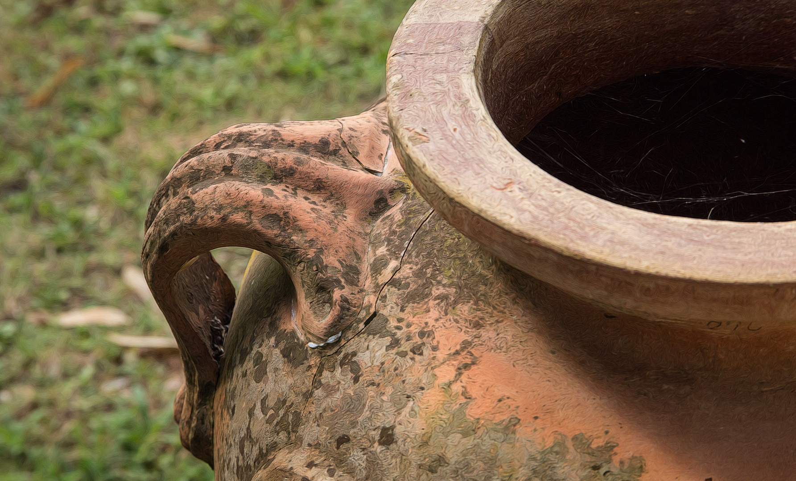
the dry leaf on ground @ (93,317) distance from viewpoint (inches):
39
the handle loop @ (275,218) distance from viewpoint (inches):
21
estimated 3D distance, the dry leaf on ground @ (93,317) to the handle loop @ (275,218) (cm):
52
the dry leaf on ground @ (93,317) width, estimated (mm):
15
